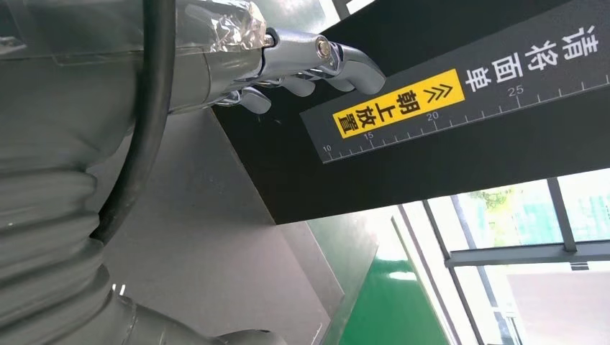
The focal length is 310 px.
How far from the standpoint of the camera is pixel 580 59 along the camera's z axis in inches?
6.32

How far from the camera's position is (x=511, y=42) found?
0.558ft

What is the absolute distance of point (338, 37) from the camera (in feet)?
0.70

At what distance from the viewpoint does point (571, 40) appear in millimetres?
159

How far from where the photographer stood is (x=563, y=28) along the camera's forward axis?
0.16 meters

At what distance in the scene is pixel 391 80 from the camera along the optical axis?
0.21 meters

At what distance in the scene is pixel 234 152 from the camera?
311 mm

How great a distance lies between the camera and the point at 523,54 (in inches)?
6.70
